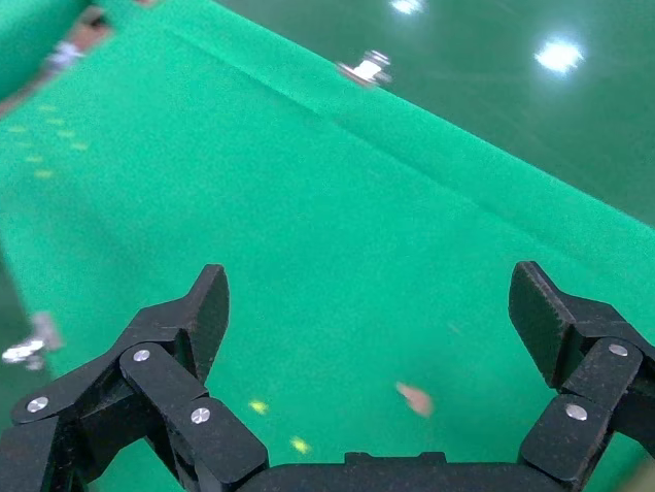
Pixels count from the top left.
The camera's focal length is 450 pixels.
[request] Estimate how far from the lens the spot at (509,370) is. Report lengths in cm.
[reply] 41.0
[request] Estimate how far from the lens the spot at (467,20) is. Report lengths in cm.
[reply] 63.1
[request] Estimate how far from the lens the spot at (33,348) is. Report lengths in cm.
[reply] 59.7
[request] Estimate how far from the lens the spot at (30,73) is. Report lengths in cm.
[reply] 122.6
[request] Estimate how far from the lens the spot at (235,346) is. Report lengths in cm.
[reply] 51.5
